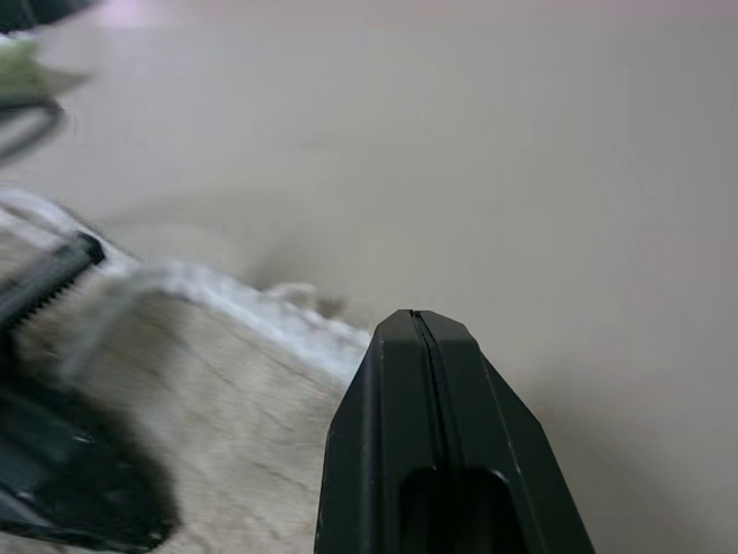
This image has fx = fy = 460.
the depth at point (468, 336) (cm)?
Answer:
7.8
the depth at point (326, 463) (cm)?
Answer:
6.5
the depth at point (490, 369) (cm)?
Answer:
7.2
